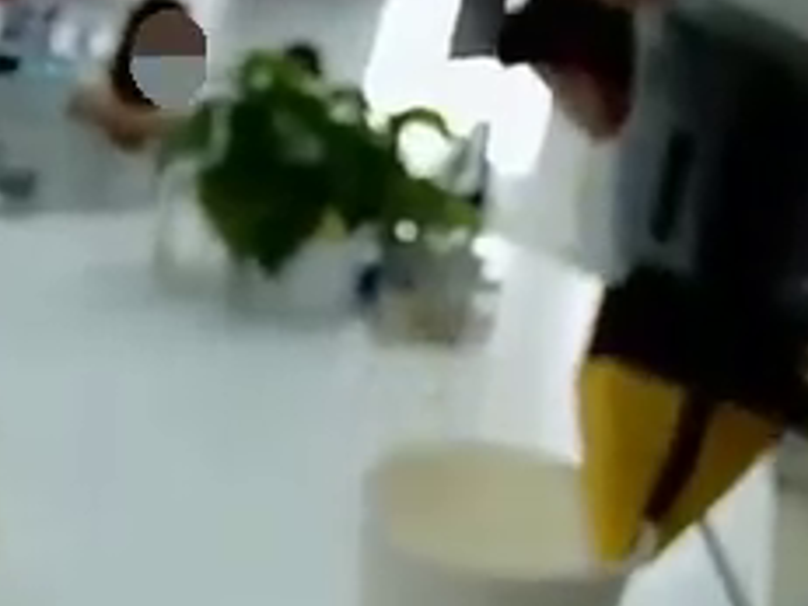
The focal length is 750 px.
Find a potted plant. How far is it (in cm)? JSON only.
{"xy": [302, 176], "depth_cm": 78.4}
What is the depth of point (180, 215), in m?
0.88
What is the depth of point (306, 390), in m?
0.66
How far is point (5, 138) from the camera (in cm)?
243.6
